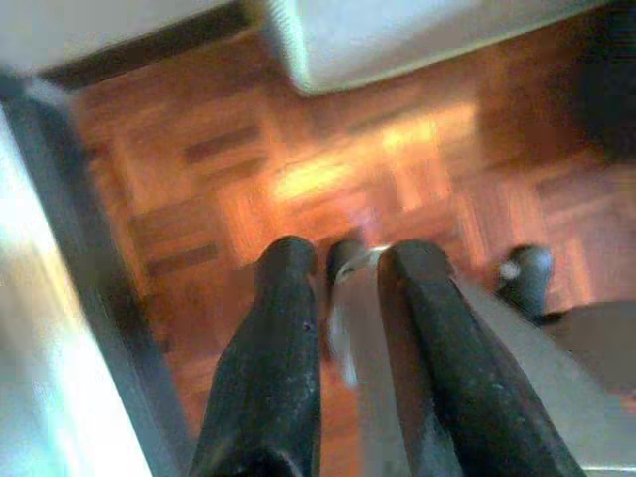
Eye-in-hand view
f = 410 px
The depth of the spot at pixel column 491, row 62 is 609 mm.
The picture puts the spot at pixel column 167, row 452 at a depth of 611 mm.
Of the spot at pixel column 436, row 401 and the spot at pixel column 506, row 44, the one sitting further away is the spot at pixel column 506, row 44.
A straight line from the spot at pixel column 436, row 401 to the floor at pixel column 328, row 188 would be 582 mm long.
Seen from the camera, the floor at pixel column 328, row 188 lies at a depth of 634 mm.
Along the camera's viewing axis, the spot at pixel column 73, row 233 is 563 mm out.
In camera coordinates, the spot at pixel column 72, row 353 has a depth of 537 mm.
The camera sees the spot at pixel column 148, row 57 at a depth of 601 mm.
